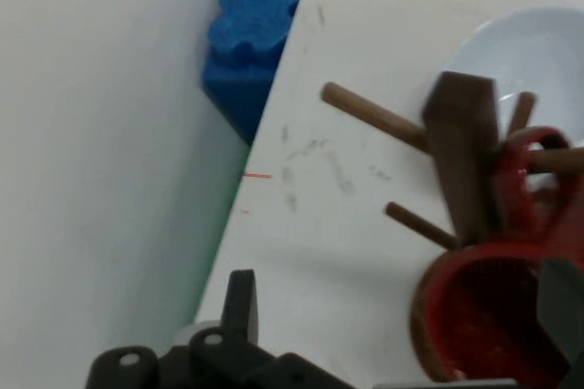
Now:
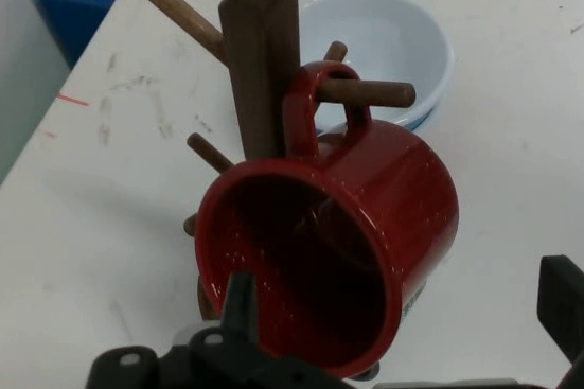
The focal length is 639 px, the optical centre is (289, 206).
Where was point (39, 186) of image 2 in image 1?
[245, 260]
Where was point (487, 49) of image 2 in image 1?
out of view
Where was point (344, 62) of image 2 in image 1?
[515, 85]
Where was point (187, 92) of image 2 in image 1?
[358, 146]
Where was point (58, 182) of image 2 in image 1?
[261, 254]
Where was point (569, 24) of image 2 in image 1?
out of view
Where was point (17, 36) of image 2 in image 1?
[194, 122]
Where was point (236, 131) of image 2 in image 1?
[414, 175]
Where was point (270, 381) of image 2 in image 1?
on the gripper
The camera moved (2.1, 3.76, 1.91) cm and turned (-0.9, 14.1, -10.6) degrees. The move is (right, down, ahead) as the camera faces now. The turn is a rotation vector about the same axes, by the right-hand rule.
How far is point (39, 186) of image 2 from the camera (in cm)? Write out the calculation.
In image 1: (245, 260)
Lens distortion: small
Corrected for the turn = (245, 260) rotated by (0.9, -14.1, 10.6) degrees = (73, 228)
Shift in y = 228 - 186 = 42 px
Pixels from centre = 228 - 206 = 22 px
Depth = (focal length * move down - pixels from centre * move ahead) / shift = (639 * 3.76 - 22 * 1.91) / 42 = (2402.64 - 42.02) / 42 = 2360.62 / 42 = 56.2 cm
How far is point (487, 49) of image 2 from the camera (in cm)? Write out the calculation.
In image 1: out of view, so can't triangulate
Depth by eye: about 61.8 cm
